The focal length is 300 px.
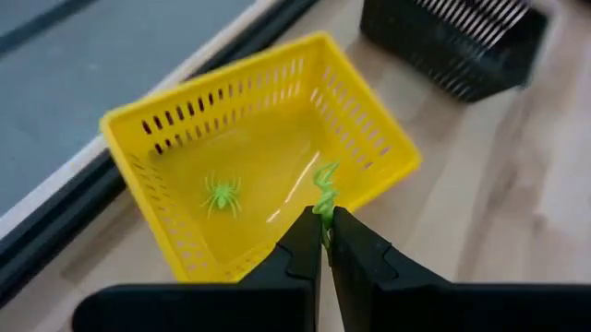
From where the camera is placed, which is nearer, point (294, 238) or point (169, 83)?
point (294, 238)

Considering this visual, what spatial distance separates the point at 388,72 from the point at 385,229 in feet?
0.489

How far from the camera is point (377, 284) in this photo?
5.9cm

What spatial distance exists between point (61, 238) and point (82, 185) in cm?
3.3

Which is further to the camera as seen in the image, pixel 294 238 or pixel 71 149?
pixel 71 149

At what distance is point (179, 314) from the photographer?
3.5 cm

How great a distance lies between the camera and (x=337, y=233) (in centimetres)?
8.6

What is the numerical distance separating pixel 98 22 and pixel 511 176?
1518 mm

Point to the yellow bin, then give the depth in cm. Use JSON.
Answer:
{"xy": [166, 138], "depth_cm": 19.6}

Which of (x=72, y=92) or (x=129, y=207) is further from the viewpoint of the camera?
(x=72, y=92)

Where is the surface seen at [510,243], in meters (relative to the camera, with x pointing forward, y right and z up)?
(0.240, 0.172, -0.061)

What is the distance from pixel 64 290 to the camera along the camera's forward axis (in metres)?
0.175

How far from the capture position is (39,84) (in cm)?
107.6

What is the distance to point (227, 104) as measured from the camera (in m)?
0.205

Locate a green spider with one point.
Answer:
(325, 188)

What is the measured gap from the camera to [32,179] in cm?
95.2

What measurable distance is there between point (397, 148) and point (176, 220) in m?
0.142

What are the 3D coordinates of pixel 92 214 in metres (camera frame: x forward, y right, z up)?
(0.186, -0.129, -0.029)

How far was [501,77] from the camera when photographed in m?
0.234
